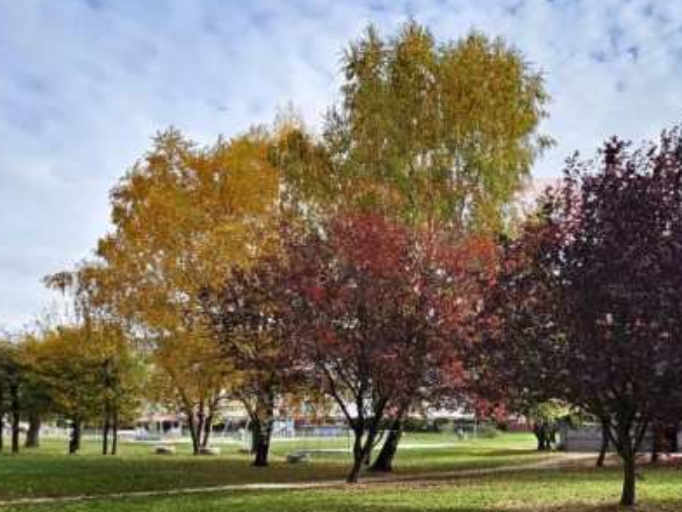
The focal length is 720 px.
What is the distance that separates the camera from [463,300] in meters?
17.4

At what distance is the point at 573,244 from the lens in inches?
440

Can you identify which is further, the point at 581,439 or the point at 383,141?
the point at 581,439

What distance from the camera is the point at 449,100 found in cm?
2095

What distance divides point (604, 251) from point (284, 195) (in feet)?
46.5

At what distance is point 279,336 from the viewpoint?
18.8 m

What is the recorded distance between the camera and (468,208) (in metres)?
21.2

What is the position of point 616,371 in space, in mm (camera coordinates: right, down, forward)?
(4238, 1788, 10630)

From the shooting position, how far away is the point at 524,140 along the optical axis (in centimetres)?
2177

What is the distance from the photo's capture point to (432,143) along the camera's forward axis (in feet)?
69.0

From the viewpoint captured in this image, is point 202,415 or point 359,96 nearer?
point 359,96

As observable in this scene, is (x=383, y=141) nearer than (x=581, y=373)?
No

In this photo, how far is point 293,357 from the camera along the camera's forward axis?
18.0 metres

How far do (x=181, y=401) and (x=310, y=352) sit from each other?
12859 millimetres

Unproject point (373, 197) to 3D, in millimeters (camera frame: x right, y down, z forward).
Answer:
(995, -1714, 21248)

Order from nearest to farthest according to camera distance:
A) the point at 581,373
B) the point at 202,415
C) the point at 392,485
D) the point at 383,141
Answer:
the point at 581,373 < the point at 392,485 < the point at 383,141 < the point at 202,415

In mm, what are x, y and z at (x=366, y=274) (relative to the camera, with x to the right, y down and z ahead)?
(631, 418, 16867)

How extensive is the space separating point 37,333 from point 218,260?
24.9 m

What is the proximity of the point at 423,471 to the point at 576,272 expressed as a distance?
12.5m

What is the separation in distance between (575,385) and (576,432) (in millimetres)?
25354

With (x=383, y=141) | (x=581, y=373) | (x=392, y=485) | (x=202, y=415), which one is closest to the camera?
(x=581, y=373)

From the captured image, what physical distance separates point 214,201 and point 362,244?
283 inches

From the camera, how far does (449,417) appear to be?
20.8 m
